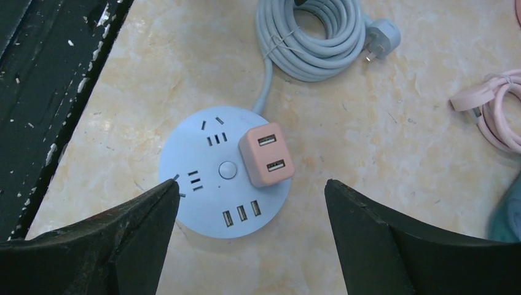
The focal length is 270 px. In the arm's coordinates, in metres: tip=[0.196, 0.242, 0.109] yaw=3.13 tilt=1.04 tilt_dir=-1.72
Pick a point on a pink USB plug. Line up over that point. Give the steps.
Pink USB plug: pixel (265, 152)
Going straight down, the gripper lands at: (236, 187)
Offset right in the picture: about 0.012 m
Offset up in the picture: about 0.023 m
Picture right, in the arm's axes = (cos(yaw), sin(yaw)) = (cos(3.13), sin(3.13)) = (-1.000, 0.012)
Picture up, in the arm's axes = (-sin(yaw), cos(yaw)) = (-0.012, -1.000)
Move = offset right * picture right + offset up * picture up = 0.012 * (-1.000, 0.012) + 0.023 * (-0.012, -1.000) = (-0.012, -0.023) m
Target = tip + move = (0.196, 0.242) + (-0.012, -0.023) = (0.184, 0.219) m
Distance to move = sqrt((-0.012)^2 + (-0.023)^2) = 0.026 m
Already lined up (within 0.02 m)? 0.026 >= 0.02, so no
